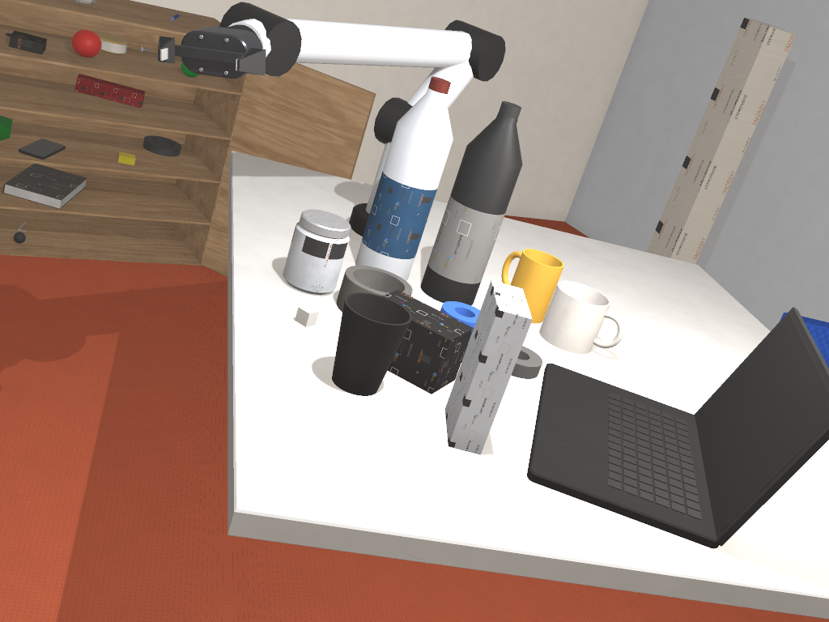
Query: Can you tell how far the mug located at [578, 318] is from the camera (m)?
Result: Around 1.48 m.
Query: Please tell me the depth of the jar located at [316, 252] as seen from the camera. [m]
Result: Around 1.38 m.
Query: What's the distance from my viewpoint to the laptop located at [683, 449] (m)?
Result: Around 1.28 m.
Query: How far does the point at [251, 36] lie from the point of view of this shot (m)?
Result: Around 1.28 m.
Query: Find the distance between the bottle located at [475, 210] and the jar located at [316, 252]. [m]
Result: Around 0.25 m.
